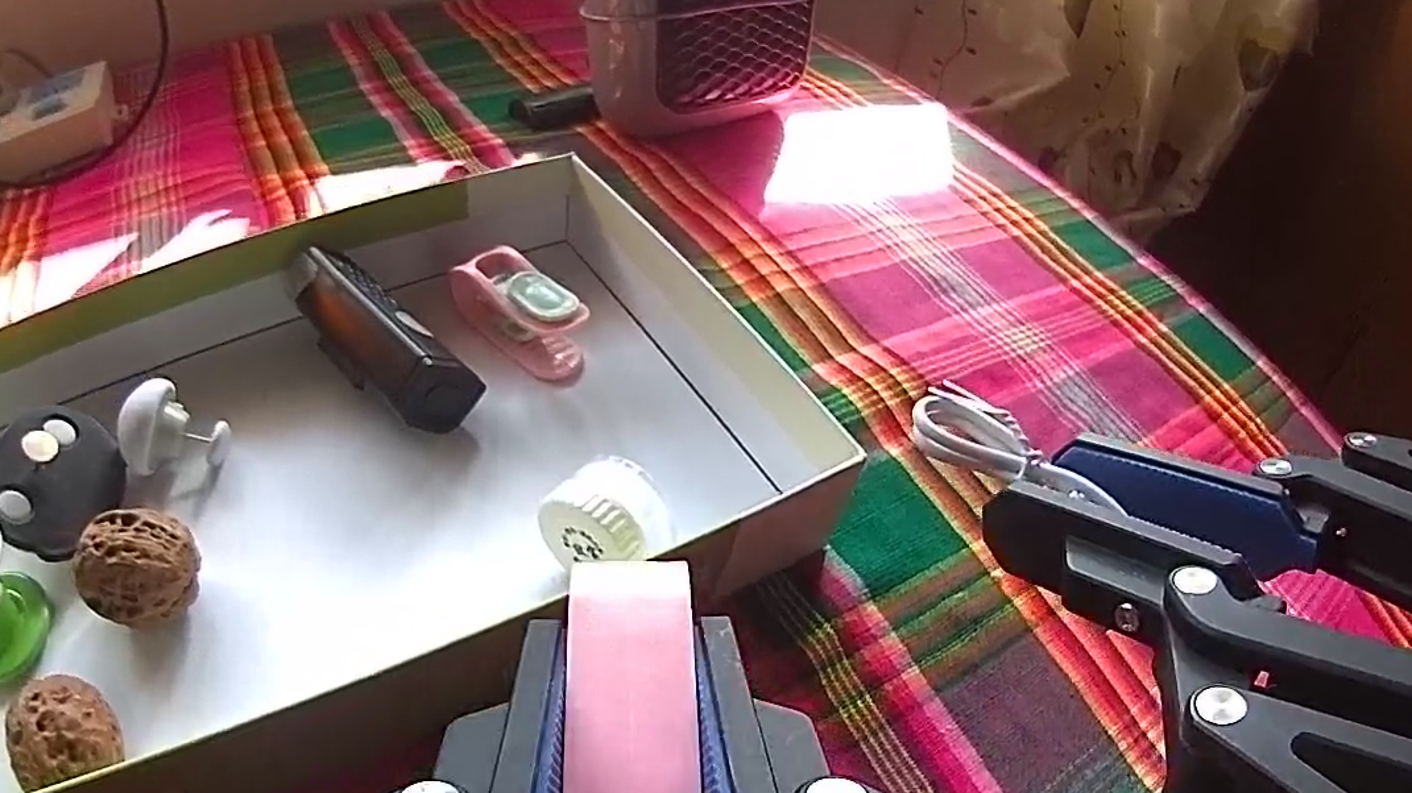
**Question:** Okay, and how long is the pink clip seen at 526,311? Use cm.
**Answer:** 4.5 centimetres

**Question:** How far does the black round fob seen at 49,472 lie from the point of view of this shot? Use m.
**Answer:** 0.173 metres

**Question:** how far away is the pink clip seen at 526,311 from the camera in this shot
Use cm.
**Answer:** 22.1 centimetres

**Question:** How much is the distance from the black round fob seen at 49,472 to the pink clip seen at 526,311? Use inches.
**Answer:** 5.5 inches

